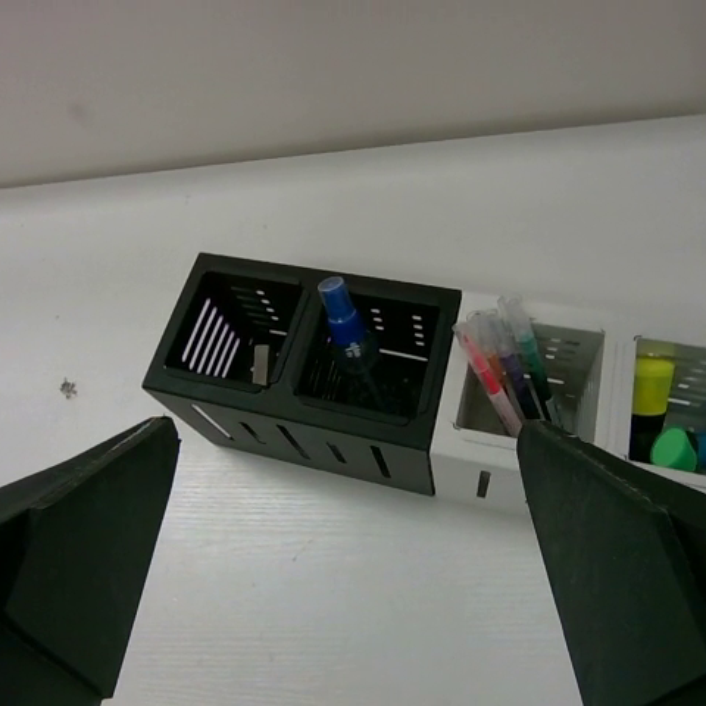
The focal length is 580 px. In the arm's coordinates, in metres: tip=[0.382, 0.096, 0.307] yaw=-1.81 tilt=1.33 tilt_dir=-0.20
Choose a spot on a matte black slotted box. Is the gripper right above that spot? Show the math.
Matte black slotted box: at (241, 309)
Spot straight below the gripper: (416, 571)
Offset right in the image: about -0.119 m
Offset up in the image: about 0.180 m
Image right, in the arm's axes = (cos(yaw), sin(yaw)) = (cos(-1.81), sin(-1.81)) = (-0.237, -0.972)
Image up, in the arm's axes = (-sin(yaw), cos(yaw)) = (0.972, -0.237)
Move = offset right * image right + offset up * image up = -0.119 * (-0.237, -0.972) + 0.180 * (0.972, -0.237) = (0.203, 0.073) m
Goal = tip + move = (0.382, 0.096) + (0.203, 0.073) = (0.585, 0.169) m
Distance to move = sqrt(0.203^2 + 0.073^2) = 0.216 m
Lined up (within 0.02 m)? 0.216 >= 0.02, so no
